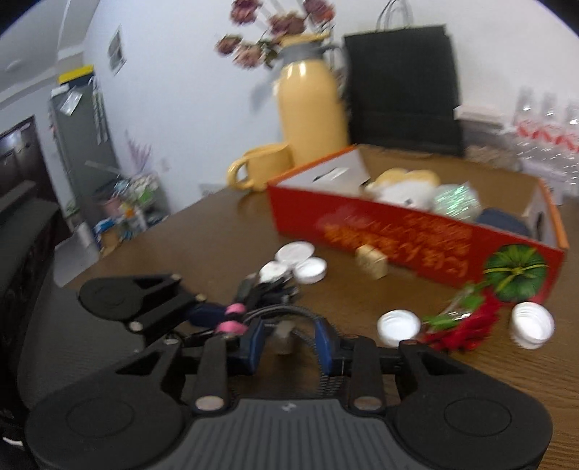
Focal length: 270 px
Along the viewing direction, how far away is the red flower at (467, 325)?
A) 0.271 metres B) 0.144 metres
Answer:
B
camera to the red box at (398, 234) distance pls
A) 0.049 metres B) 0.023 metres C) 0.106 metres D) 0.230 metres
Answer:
D
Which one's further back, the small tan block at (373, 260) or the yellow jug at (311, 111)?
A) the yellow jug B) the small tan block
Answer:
A
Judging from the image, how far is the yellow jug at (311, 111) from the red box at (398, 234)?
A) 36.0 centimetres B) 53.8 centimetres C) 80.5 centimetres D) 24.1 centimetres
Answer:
A
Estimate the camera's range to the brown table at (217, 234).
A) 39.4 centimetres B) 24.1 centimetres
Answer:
A
